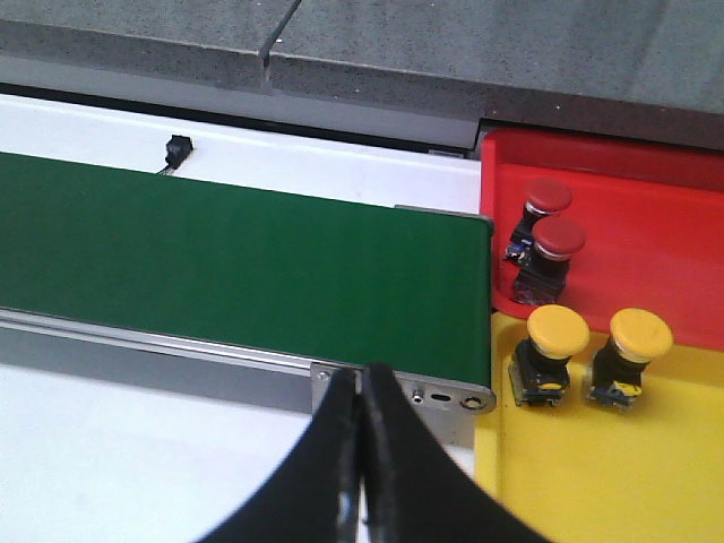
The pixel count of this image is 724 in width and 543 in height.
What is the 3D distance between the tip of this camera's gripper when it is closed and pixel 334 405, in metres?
0.025

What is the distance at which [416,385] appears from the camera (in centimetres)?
33.4

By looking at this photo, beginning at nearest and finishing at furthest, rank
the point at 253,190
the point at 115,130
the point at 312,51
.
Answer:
1. the point at 253,190
2. the point at 312,51
3. the point at 115,130

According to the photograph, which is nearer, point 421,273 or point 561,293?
point 421,273

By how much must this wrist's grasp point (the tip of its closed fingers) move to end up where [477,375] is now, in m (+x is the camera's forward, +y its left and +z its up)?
(0.221, -0.069, -0.039)

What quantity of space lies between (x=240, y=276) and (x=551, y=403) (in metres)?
0.234

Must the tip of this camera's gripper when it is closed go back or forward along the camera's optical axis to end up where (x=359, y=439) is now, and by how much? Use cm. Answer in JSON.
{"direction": "back", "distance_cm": 2.9}

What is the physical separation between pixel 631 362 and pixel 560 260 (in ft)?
0.290

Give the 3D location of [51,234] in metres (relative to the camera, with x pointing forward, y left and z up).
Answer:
(0.406, 0.221, 0.017)

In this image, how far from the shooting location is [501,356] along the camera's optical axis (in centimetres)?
41.7

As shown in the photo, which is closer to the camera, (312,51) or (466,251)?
(466,251)

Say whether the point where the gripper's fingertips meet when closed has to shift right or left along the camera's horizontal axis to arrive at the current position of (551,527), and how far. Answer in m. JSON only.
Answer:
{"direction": "right", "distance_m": 0.115}

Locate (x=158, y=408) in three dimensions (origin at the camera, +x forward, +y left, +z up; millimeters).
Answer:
(391, 139, -105)

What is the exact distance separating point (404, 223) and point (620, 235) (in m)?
0.230

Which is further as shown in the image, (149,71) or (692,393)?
(149,71)

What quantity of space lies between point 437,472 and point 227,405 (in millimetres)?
345

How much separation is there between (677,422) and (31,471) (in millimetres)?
434

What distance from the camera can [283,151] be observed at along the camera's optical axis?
603mm

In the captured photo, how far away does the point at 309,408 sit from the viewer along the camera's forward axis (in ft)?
1.291

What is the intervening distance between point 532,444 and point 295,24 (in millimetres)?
472

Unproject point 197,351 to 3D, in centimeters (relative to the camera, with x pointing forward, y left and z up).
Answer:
(35.1, 10.1, -5.8)

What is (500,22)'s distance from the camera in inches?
24.54

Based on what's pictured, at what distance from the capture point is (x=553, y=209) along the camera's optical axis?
438 millimetres

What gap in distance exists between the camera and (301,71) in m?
0.557

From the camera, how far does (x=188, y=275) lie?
383 mm

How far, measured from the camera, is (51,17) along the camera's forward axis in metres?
0.584

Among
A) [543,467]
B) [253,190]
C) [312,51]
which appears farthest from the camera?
[312,51]
